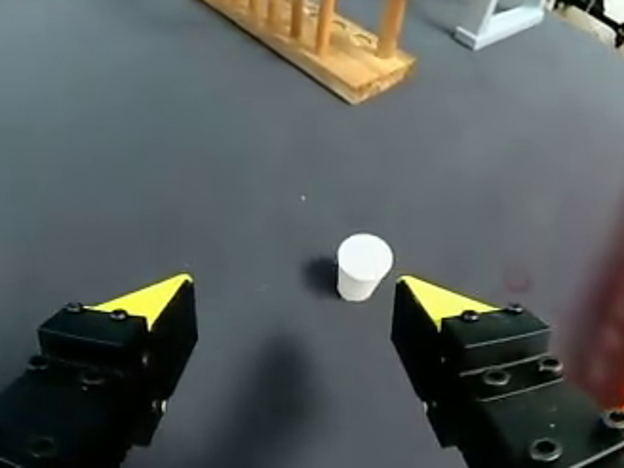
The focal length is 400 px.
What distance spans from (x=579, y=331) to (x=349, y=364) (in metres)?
0.118

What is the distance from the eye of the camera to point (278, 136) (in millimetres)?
235

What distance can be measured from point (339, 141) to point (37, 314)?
0.631 feet

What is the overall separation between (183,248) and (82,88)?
0.551 feet

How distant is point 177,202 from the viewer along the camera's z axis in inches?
7.91

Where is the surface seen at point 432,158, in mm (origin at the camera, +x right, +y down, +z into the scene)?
(73, -43, 232)

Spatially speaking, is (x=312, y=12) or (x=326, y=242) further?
(x=312, y=12)

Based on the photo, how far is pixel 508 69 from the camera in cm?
30.3

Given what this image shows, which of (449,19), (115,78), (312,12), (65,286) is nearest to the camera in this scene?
(65,286)

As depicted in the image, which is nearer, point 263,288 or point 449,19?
point 263,288

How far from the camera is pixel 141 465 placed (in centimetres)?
12.9

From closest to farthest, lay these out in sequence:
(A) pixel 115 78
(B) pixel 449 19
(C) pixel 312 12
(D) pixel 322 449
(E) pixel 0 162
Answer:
(D) pixel 322 449 → (E) pixel 0 162 → (A) pixel 115 78 → (C) pixel 312 12 → (B) pixel 449 19

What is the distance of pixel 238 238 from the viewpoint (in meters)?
0.192

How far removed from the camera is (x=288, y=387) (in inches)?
6.08

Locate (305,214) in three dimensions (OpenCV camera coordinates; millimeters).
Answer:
(-3, -10, 204)

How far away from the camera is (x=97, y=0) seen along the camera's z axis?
34.1 cm

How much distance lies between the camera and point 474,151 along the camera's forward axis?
237 millimetres

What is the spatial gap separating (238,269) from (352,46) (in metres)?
0.192

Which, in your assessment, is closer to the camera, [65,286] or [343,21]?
[65,286]

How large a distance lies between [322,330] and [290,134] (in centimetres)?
12.3

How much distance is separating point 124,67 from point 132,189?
130 mm

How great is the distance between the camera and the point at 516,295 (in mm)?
181

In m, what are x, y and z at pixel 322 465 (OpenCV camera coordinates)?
(0.005, 0.090, 0.137)
